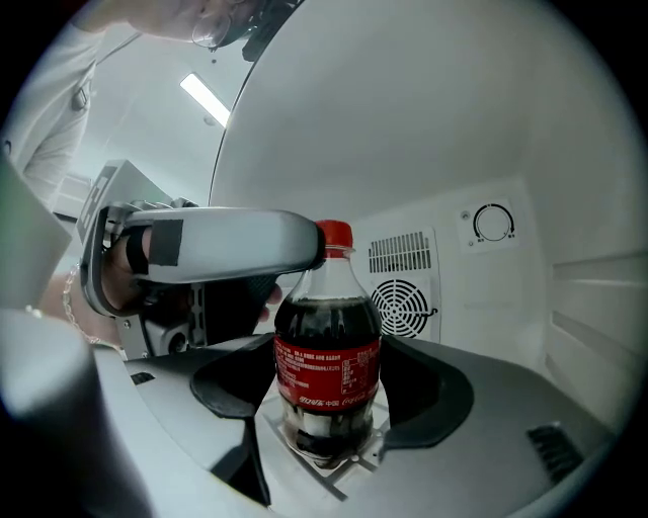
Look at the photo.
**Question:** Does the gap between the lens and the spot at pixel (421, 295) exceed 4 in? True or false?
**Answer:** true

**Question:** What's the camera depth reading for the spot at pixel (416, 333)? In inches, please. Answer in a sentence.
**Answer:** I'd estimate 6.2 in.

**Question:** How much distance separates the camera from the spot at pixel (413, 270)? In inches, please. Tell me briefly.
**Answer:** 7.0 in from the camera.

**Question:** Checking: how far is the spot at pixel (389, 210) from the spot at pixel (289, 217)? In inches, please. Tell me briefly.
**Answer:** Just about 7.4 in.

